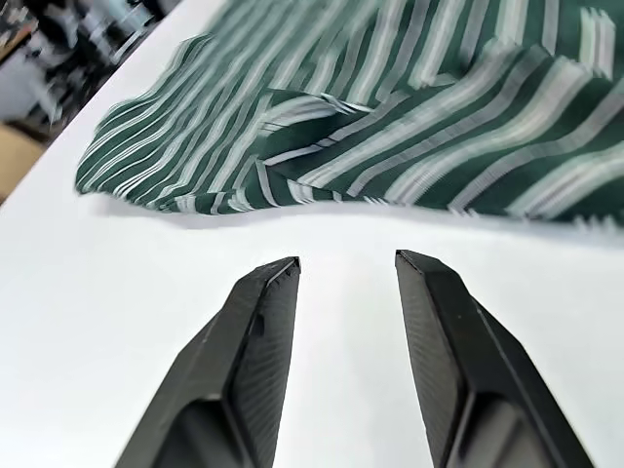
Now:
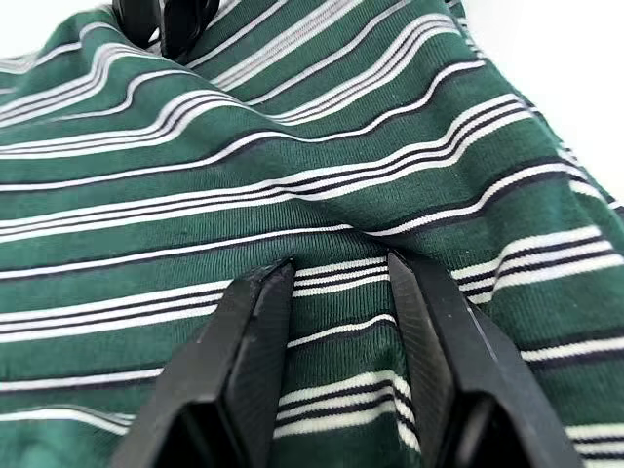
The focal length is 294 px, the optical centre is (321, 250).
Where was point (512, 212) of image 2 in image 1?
moved
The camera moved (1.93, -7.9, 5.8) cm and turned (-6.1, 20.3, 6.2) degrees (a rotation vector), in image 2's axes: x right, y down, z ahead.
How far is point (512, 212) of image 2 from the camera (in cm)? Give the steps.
In image 1: it moved, so can't triangulate
Depth ≈ 7.5 cm
